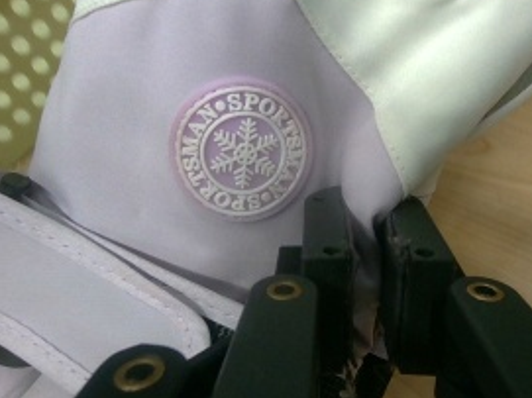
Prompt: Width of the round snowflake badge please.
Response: 2.7 cm

